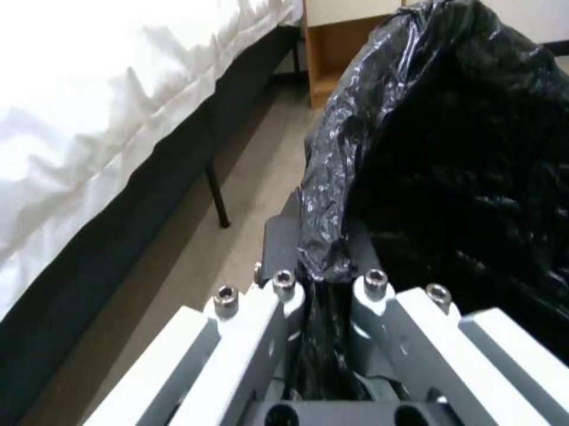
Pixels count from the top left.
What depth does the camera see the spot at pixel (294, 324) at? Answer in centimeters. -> Approximately 9.1 cm.
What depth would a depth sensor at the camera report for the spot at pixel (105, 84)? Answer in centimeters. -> 41.3 cm, roughly.
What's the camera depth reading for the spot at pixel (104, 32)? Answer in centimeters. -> It's roughly 41.6 cm from the lens.
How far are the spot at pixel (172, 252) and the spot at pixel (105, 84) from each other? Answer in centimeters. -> My estimate is 50.2 cm.
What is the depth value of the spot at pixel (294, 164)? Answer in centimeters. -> I'd estimate 107.9 cm.
